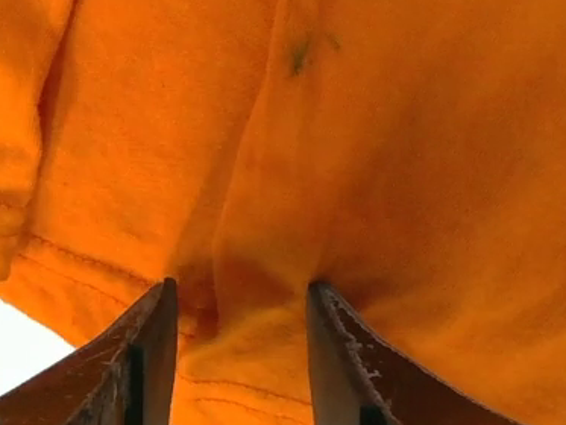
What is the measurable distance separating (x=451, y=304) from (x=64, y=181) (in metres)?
0.086

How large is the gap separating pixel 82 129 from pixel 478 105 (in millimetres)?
78

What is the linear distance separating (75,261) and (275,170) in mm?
57

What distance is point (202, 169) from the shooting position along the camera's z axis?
13.4 cm

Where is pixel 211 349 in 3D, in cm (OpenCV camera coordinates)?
(-1.7, 3.3, 15.6)

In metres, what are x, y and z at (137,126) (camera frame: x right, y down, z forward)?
(-0.030, -0.017, 0.131)

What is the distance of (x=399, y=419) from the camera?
0.075 meters

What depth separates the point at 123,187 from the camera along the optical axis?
0.140 meters

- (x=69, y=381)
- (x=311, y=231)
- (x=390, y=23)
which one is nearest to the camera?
(x=69, y=381)

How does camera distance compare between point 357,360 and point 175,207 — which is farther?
point 175,207

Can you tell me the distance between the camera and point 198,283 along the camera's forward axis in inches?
5.91

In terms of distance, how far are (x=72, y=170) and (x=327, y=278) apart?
0.059 m

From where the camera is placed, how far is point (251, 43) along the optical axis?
119mm

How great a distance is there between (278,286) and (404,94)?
49 millimetres

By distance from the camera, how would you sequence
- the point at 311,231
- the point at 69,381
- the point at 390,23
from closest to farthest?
the point at 69,381 → the point at 390,23 → the point at 311,231

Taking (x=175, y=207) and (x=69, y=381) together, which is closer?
(x=69, y=381)

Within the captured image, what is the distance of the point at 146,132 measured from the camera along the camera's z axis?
0.432 ft

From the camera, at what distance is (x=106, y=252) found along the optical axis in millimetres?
151

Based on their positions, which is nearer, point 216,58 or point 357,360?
point 357,360

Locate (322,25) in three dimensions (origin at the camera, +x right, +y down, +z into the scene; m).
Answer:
(0.007, -0.032, 0.114)

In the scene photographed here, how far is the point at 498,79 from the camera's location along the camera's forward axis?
116 millimetres

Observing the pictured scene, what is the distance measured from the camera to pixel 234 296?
0.477 ft

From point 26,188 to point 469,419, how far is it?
0.104 metres
